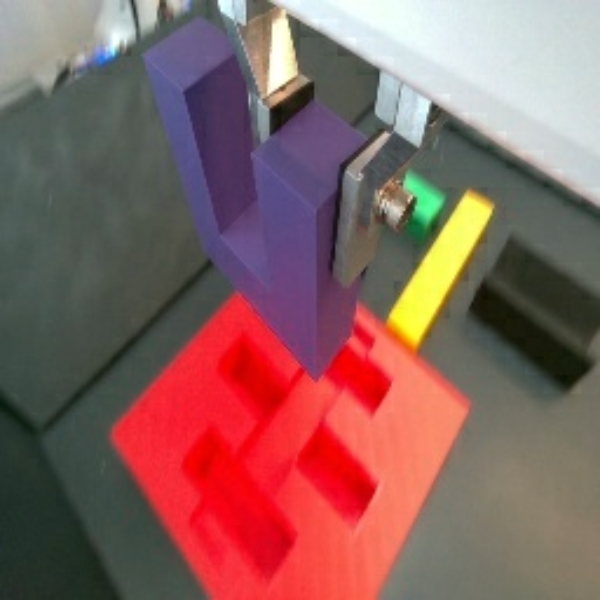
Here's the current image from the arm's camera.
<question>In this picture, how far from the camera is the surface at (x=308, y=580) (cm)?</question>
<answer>Close to 27.3 centimeters.</answer>
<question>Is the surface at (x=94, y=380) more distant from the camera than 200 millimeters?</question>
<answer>Yes.</answer>
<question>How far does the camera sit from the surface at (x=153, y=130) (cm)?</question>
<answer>I'd estimate 42.5 centimeters.</answer>
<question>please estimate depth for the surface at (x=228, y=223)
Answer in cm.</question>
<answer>Roughly 20.4 centimeters from the viewpoint.</answer>
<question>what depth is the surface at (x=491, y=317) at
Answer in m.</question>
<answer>The camera is 0.420 meters from the surface at (x=491, y=317).</answer>
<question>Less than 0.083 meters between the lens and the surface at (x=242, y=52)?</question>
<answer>No.</answer>
